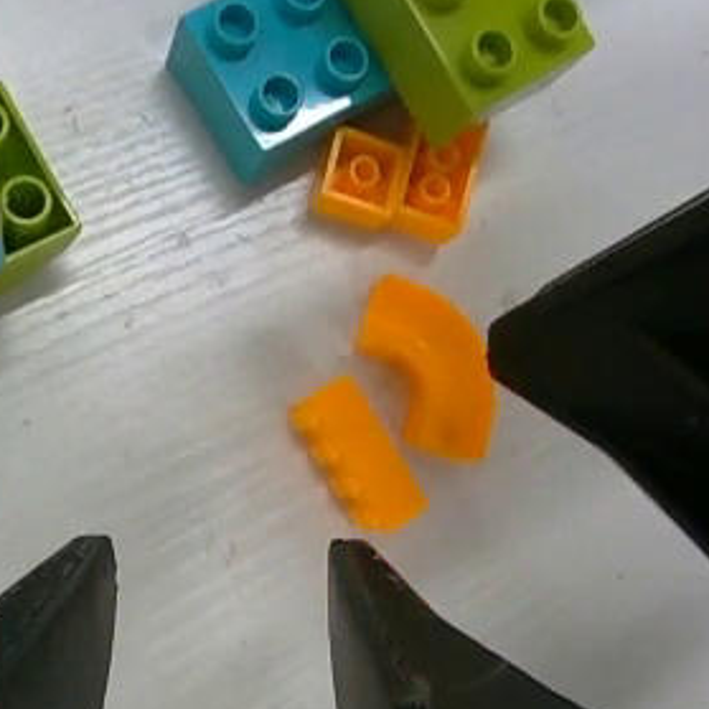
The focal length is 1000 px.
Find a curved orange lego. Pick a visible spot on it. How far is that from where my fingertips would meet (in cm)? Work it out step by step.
Where the fingertips would meet: pixel (233, 560), depth ≈ 14.9 cm
Curved orange lego: pixel (410, 329), depth ≈ 21.1 cm
Forward = object depth - fingertip depth = 21.1 - 14.9 = 6.2 cm
Right of the fingertips ≈ 3.5 cm
Down from the fingertips ≈ -4.2 cm
Distance = sqrt(forward^2 + right^2 + down^2) = sqrt(6.2^2 + 3.5^2 + (-4.2)^2) = 8.3 cm
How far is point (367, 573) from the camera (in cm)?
12.6
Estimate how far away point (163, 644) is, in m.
0.201
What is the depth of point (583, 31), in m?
0.190
